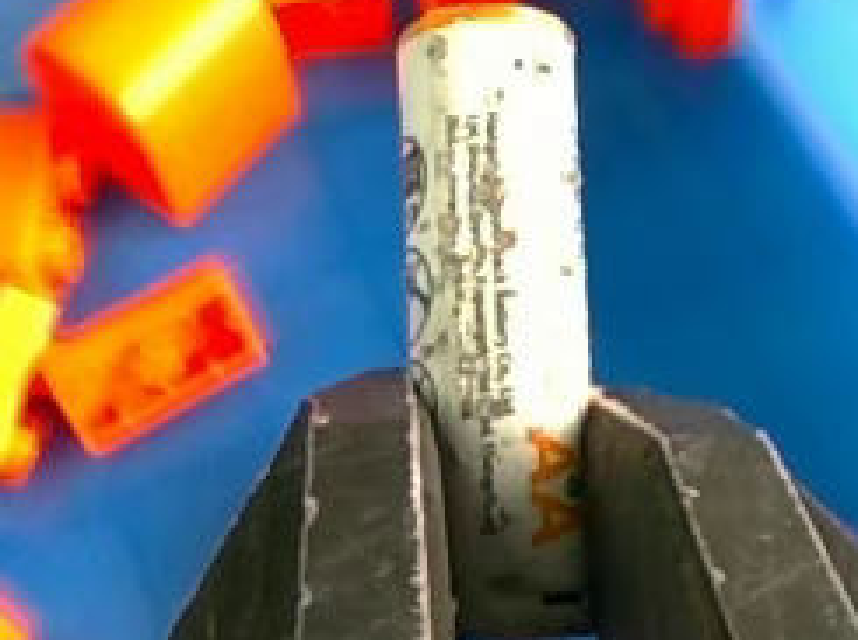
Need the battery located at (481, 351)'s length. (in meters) I'd say 0.047 m.
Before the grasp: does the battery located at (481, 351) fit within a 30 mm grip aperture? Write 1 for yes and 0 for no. 1
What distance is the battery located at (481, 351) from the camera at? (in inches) Roughly 3.9 in from the viewpoint.
